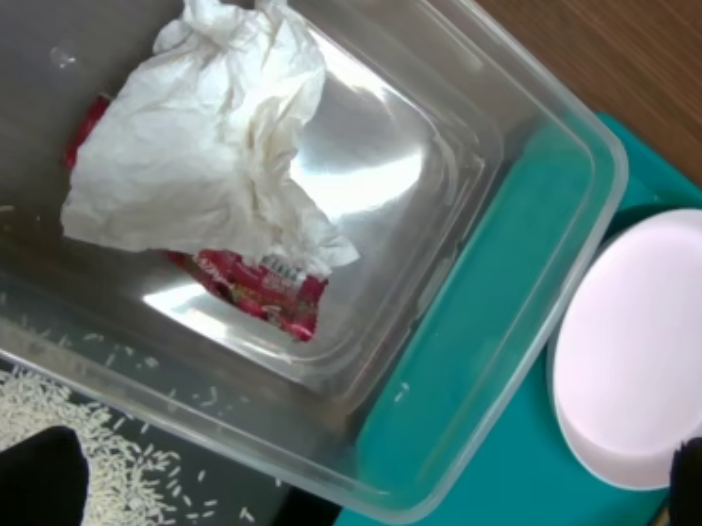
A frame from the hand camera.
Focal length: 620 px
**Question:** Measure the sideways offset of the red sauce packet at <268, 289> from the jaws.
**Answer:** That's 5.1 centimetres to the left.

**Question:** How far is the small plate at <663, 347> from my fingertips?
**Answer:** Around 37.6 centimetres to the small plate.

**Question:** Moving forward 10 centimetres along where it's aimed, does the hand stay short of the red sauce packet at <268, 289>? Write 1 for yes and 0 for no.
**Answer:** 1

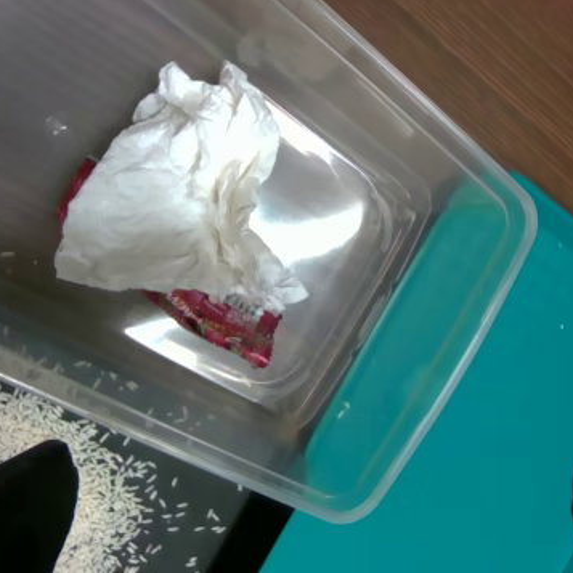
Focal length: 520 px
**Question:** Measure the sideways offset of the red sauce packet at <227, 323> from the jaws.
**Answer:** That's 5.3 centimetres to the left.

**Question:** Moving forward 30 centimetres along where it's aimed, does the hand stay short of the red sauce packet at <227, 323>? Write 1 for yes and 0 for no.
**Answer:** 0

